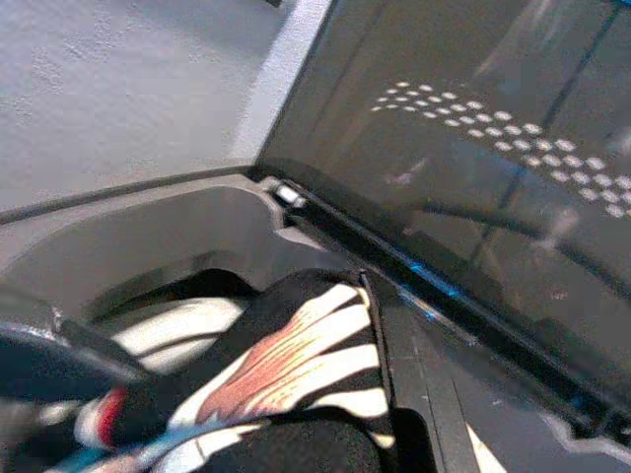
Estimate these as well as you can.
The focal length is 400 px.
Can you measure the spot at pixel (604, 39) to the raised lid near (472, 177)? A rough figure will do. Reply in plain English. Approximately 0.12m.
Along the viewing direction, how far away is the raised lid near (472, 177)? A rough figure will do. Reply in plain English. About 0.32m.
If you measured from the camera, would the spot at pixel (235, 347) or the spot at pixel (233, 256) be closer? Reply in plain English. Closer: the spot at pixel (235, 347)
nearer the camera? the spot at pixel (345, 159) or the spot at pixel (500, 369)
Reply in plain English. That's the spot at pixel (500, 369).
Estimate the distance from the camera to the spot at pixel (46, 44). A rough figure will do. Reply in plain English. 0.33m, roughly.
